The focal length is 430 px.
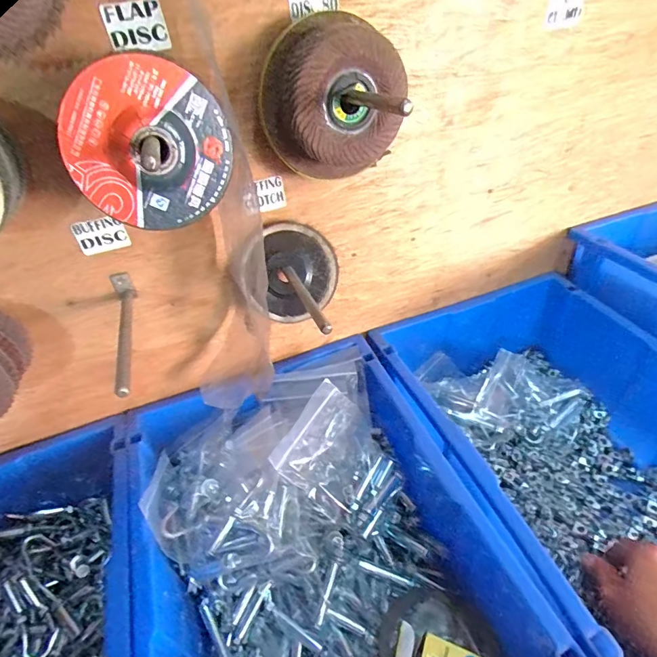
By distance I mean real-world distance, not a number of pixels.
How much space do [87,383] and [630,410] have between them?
2.142 feet

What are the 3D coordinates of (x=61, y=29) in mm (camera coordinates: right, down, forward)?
(-165, -184, 263)

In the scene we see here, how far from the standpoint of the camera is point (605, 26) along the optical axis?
42.4cm

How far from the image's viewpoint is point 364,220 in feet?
1.485

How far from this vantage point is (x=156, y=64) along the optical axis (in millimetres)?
246

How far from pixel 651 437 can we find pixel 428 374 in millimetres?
279

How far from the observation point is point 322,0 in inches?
12.99

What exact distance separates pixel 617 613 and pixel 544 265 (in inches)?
16.17

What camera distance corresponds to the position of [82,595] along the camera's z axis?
17.72 inches

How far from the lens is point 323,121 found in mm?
316

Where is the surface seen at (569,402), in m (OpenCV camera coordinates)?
(0.319, 0.098, 0.566)

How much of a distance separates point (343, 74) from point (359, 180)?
4.91 inches

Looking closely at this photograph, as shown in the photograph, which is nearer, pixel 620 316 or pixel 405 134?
pixel 405 134

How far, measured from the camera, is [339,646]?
402mm

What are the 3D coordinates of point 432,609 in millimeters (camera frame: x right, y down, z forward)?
(102, 277, 421)

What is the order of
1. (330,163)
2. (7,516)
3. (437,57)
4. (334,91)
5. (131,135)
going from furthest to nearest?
(7,516) → (437,57) → (330,163) → (334,91) → (131,135)

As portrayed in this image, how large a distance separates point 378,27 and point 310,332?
1.019ft

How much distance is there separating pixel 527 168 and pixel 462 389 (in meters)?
0.302

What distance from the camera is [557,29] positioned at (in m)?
0.405

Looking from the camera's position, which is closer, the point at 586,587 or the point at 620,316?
the point at 586,587

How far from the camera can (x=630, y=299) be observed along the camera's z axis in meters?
0.526

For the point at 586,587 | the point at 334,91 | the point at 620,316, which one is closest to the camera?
the point at 334,91

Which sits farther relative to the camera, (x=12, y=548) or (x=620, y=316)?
(x=620, y=316)
